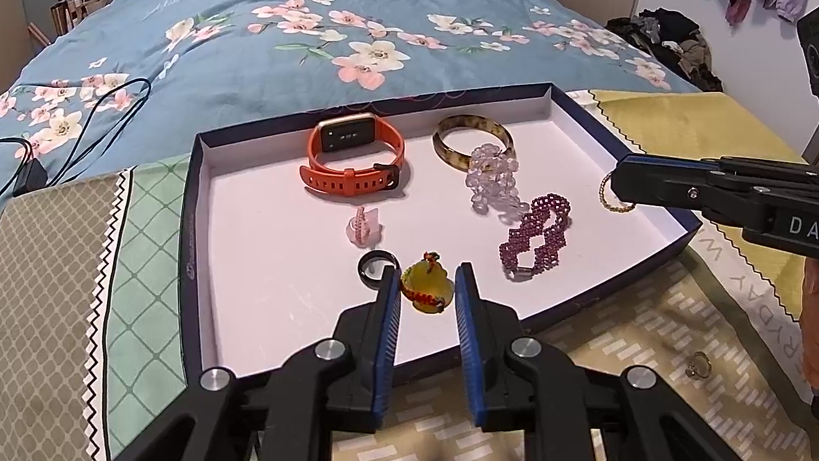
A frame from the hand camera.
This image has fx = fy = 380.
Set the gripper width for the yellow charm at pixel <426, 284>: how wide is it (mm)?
roughly 15 millimetres

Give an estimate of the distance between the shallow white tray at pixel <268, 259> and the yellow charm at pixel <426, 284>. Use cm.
roughly 11.5 centimetres

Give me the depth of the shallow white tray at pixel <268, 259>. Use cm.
roughly 19.8 centimetres

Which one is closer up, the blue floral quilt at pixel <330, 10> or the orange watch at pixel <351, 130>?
the orange watch

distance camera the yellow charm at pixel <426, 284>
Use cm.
roughly 12.5 centimetres

